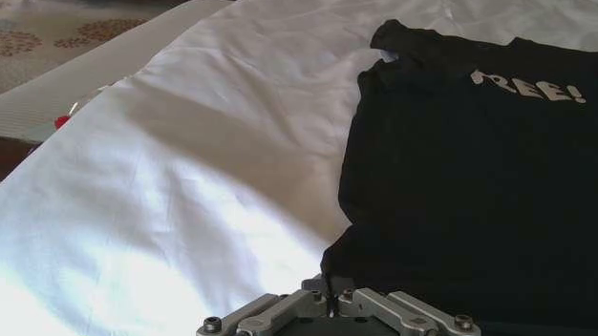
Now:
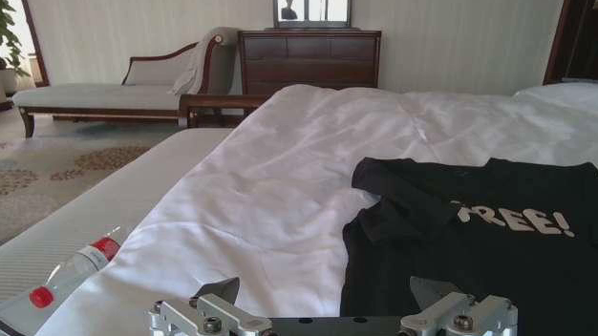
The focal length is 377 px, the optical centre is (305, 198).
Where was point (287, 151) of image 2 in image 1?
[307, 11]
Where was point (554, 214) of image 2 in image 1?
[568, 86]
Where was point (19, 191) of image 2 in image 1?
[23, 54]
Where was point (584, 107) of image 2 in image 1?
out of view
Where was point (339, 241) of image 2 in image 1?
[354, 84]
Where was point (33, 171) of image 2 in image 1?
[36, 35]
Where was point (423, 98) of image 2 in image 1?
out of view
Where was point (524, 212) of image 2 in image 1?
[538, 84]
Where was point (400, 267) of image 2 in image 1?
[410, 108]
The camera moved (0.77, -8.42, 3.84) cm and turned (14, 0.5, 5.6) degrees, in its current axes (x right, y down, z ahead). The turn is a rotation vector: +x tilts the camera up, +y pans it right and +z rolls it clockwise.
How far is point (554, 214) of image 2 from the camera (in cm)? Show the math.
Same point in image 1: (568, 86)
Lens distortion: small
Corrected for the turn = (568, 86) rotated by (-14, -0.5, -5.6) degrees = (544, 158)
Disparity in y = 158 - 214 = -56 px
Pixels from centre = 158 - 198 = -40 px
Depth = (focal length * move down - pixels from centre * move ahead) / disparity = (377 * (-8.42) - (-40) * 3.84) / (-56) = (-3174.34 - (-153.6)) / (-56) = -3020.74 / (-56) = 53.9 cm
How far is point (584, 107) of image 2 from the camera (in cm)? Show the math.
Same point in image 1: out of view, so can't triangulate
Estimated depth: about 131.2 cm
